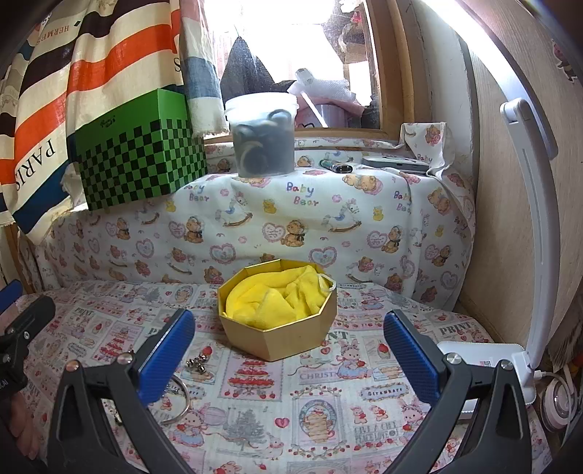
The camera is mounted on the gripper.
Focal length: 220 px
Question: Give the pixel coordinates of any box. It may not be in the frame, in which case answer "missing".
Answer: (280, 337)

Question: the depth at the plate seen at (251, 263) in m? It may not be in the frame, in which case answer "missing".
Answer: missing

